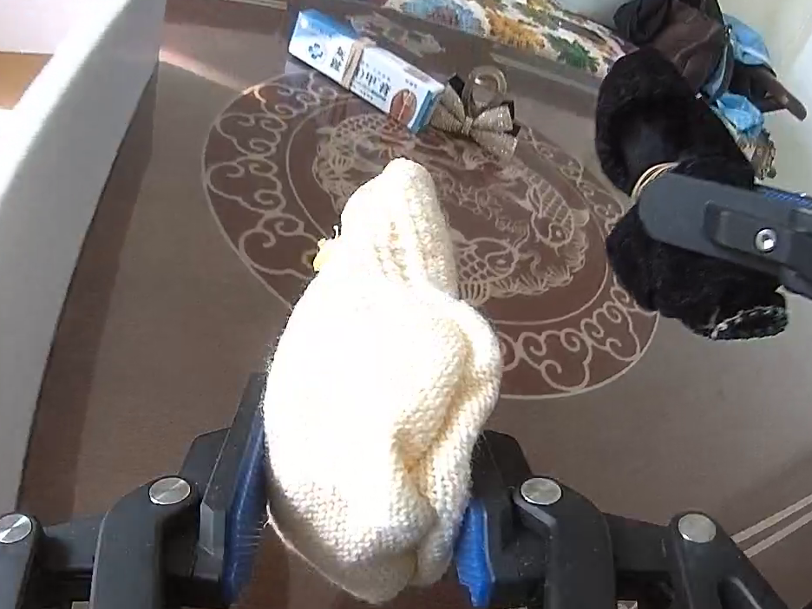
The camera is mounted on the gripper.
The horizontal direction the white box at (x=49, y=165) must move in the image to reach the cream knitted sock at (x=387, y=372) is right.
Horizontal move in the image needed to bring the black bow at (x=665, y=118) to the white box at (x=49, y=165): left.
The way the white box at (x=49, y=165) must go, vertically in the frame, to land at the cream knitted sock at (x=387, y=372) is down.
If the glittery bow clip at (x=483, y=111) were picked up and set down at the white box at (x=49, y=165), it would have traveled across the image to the left.
